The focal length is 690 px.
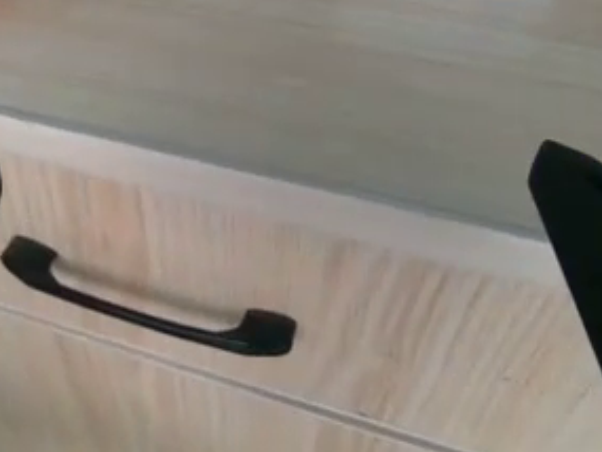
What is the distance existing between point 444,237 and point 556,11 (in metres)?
0.123

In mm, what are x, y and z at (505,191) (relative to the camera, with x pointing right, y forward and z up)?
(67, 238, 12)

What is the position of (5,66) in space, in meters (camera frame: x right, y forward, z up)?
(-0.110, 0.246, 0.059)

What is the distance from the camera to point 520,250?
0.231 meters

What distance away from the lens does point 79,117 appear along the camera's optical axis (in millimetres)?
238

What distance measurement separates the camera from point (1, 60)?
0.248 metres

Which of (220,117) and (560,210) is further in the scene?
(220,117)

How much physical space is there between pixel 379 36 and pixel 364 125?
4.8 centimetres

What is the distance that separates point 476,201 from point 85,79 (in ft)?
0.474

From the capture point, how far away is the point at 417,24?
0.283 meters

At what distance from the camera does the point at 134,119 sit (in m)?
0.241

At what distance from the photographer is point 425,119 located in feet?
0.835

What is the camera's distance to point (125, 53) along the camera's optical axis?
258mm

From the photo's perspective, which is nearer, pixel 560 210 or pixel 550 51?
pixel 560 210

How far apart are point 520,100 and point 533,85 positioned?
0.010m

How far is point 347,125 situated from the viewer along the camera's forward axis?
0.249m
